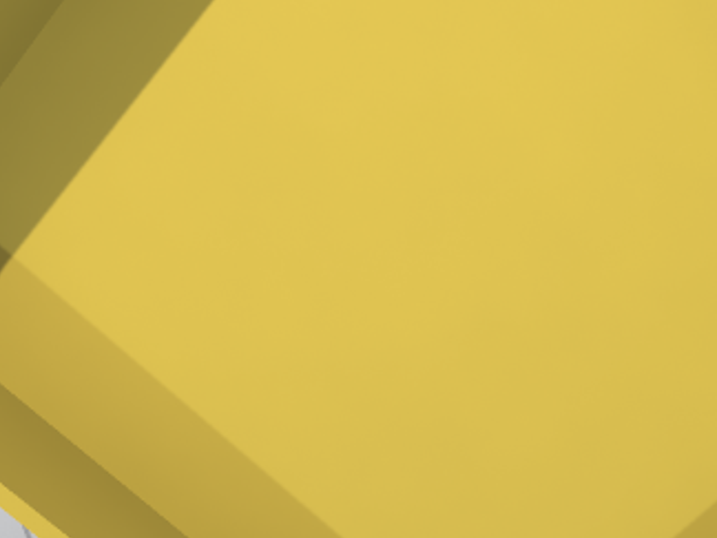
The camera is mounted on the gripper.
Q1. Less than 40 centimeters from the camera: is that where pixel <357, 311> is? True or false?
A1. true

Q2. Estimate depth: the tray at <481, 262>. Round it.
A2. Roughly 19 centimeters from the viewpoint.

Q3. Check: pixel <111, 85> nearer than 9 centimeters to camera? True or false?
A3. false

Q4. What is the depth value of pixel <698, 534>? Round it.
A4. Estimated at 19 centimeters.

Q5. Tell me if pixel <255, 479> is beyond 10 centimeters from the camera. True or false?
A5. true

Q6. Checking: how far is pixel <222, 326> from my camera right now? Round it.
A6. Maybe 20 centimeters.

